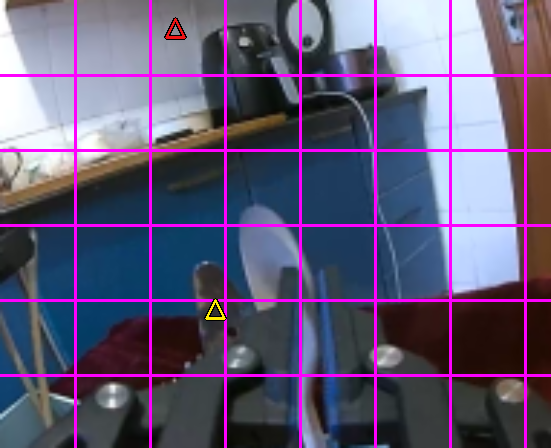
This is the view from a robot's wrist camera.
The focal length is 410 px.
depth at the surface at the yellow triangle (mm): 129
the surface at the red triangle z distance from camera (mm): 1214
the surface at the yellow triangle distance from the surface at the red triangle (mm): 1313
